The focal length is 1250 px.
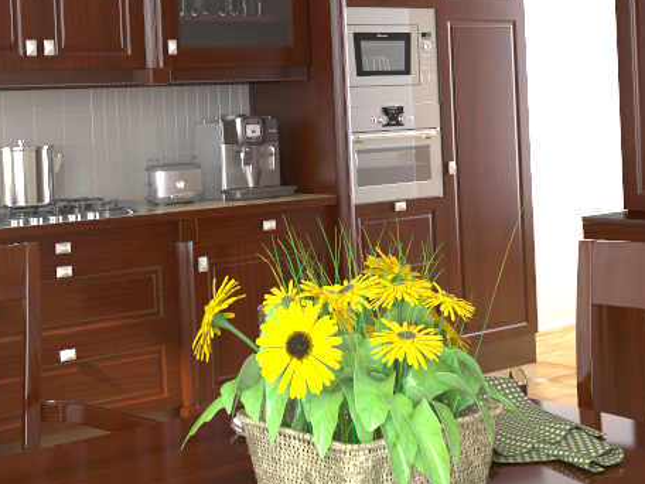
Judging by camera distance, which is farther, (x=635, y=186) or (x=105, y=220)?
(x=105, y=220)

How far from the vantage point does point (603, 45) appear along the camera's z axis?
6.43 metres

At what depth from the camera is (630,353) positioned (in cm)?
350

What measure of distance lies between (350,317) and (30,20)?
320 cm

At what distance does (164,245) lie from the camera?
4.35m

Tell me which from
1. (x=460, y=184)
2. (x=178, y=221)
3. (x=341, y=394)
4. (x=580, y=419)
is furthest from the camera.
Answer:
(x=460, y=184)

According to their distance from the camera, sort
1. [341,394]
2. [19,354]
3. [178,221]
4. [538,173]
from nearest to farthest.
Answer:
[341,394] → [19,354] → [178,221] → [538,173]

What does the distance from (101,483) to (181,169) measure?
10.9 ft

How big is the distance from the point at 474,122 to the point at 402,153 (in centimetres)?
41

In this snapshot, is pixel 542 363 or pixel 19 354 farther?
pixel 542 363

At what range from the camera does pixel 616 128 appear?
21.4ft

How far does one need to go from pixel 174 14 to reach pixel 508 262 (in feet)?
5.96

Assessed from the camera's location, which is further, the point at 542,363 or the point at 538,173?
the point at 538,173

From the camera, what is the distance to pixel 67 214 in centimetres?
440

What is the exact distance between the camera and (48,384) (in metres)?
4.14

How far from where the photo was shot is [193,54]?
4496 mm

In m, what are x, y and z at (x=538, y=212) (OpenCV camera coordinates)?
(1.08, -0.14, 6.21)

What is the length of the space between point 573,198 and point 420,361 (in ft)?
17.6

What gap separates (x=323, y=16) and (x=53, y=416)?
9.48 feet

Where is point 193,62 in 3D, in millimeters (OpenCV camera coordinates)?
(-466, -646, 4500)

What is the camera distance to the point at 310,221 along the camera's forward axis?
4.70 m

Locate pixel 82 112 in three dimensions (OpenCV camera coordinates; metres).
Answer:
(-0.91, -0.49, 4.77)

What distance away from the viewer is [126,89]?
4.86 m
